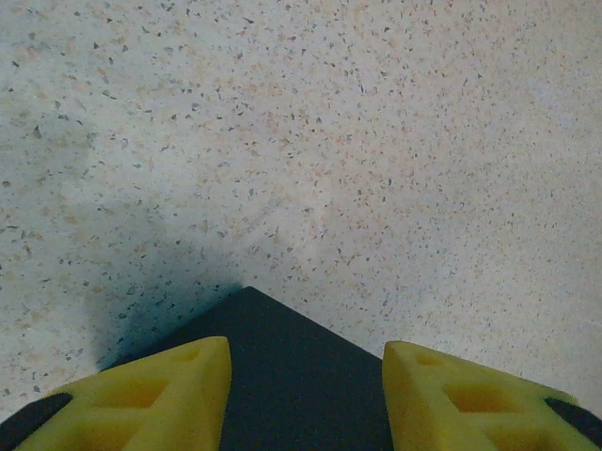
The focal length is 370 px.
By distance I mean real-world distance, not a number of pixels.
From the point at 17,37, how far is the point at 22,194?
0.178ft

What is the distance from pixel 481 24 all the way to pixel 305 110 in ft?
0.566

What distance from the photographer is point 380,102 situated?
0.223 m

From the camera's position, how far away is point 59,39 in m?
0.132

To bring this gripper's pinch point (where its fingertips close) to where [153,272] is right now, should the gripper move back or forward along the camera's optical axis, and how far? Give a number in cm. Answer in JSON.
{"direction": "forward", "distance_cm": 7.0}

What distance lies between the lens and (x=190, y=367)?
7.3cm

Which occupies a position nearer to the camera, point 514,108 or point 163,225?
point 163,225

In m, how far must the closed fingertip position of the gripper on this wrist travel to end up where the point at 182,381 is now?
0.034

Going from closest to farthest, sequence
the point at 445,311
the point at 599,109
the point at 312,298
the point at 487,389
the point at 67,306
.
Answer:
1. the point at 487,389
2. the point at 67,306
3. the point at 312,298
4. the point at 445,311
5. the point at 599,109

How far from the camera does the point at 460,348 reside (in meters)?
0.321

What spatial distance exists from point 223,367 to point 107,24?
0.135 m

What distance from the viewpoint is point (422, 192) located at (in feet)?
0.848

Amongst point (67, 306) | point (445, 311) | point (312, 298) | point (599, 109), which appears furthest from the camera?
point (599, 109)

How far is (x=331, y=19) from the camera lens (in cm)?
19.4

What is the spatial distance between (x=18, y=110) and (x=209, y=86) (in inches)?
2.85

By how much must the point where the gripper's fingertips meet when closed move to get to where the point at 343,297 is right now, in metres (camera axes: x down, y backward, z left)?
(0.011, -0.139, -0.026)

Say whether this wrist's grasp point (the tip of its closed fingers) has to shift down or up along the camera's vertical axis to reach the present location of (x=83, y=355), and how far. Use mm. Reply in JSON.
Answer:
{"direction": "down", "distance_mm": 21}

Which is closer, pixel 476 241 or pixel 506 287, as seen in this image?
pixel 476 241

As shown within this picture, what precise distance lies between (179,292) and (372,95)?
15.5cm

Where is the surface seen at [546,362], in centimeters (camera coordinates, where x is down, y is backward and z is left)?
(16.7, -44.0, -29.9)

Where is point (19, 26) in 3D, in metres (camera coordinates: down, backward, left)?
(-0.068, -0.125, 0.097)

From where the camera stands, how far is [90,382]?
6.8 centimetres

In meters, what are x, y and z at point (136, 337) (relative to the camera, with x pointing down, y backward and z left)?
(0.051, -0.163, 0.074)

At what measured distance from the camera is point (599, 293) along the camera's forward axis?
510 mm

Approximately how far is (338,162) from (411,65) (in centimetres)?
8.5

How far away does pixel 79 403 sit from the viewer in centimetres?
6.1

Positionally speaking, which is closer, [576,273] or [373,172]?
[373,172]
